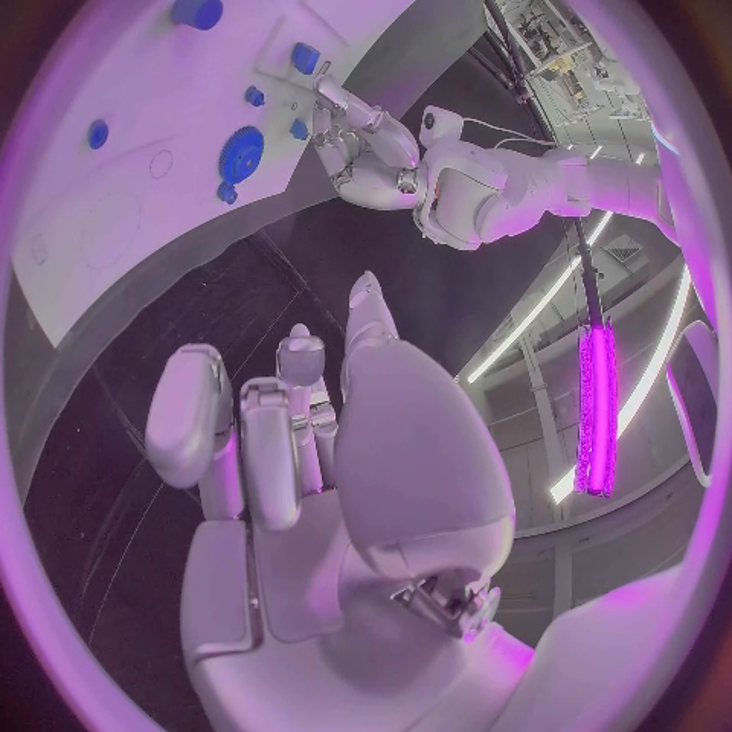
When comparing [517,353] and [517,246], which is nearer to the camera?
[517,246]

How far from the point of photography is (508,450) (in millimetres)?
2420

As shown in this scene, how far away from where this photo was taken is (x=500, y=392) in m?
2.556

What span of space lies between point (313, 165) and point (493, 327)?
1.227 metres

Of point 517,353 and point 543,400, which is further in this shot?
point 517,353

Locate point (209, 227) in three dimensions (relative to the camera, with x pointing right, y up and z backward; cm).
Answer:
(-21.0, 15.6, -21.8)

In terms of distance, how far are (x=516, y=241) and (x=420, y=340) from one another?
0.767 metres

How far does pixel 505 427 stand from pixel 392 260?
268.9 cm

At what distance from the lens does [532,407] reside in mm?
2136

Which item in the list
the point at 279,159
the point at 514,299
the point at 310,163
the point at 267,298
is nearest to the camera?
the point at 279,159

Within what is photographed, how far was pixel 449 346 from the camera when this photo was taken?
1.184 metres

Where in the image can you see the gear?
(243, 153)

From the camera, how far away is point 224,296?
0.692 meters

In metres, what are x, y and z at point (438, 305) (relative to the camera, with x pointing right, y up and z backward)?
(0.441, 0.269, -1.073)

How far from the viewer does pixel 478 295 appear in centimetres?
104.6

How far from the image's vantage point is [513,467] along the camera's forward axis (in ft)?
7.456

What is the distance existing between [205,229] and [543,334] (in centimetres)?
351.4

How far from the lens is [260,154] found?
177 mm
